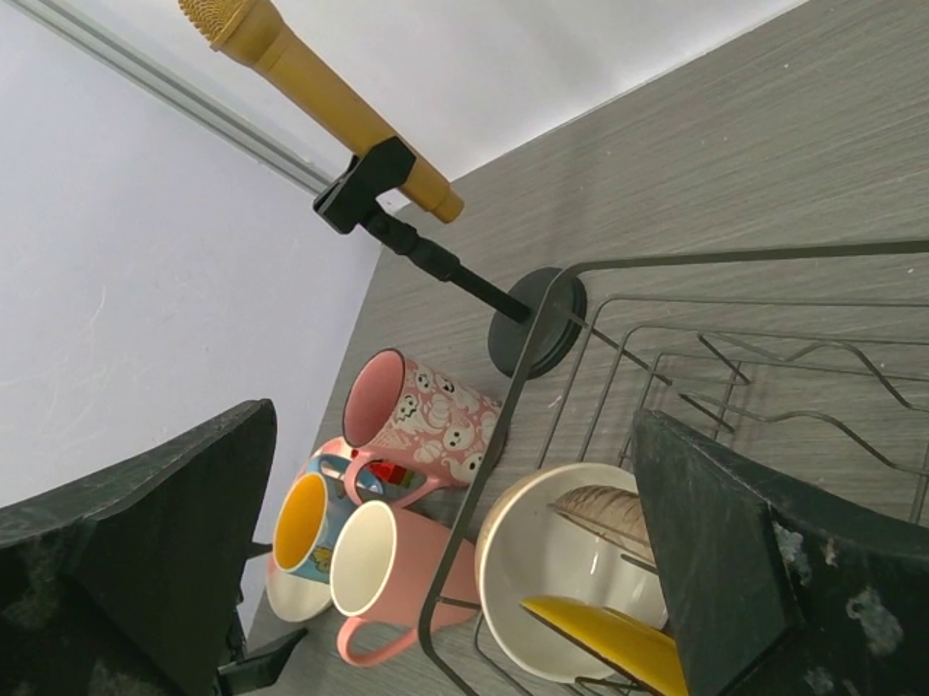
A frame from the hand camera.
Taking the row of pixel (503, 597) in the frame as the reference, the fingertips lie above it.
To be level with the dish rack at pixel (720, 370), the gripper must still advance 17 centimeters.
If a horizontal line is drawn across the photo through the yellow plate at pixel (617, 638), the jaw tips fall above it.
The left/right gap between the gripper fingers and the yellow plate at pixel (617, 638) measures 6 centimeters to the right.
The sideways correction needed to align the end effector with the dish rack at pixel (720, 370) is 17 centimeters to the right.
